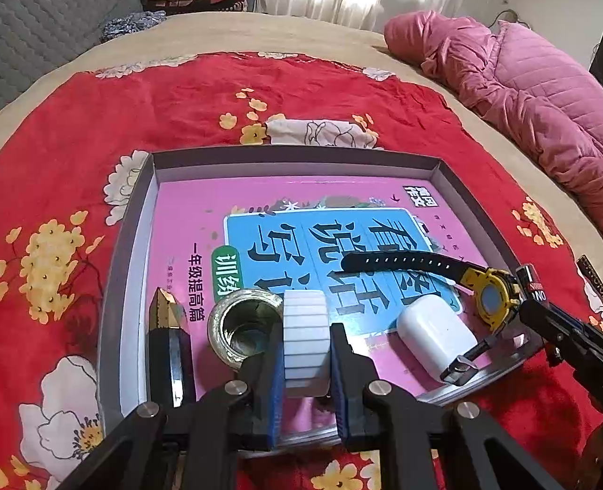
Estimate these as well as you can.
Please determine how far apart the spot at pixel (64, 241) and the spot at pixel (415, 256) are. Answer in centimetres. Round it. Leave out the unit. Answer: 28
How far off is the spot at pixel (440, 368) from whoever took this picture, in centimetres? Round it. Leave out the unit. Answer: 15
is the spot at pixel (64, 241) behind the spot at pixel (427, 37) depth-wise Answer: no
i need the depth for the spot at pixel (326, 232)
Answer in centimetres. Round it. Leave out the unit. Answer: 23
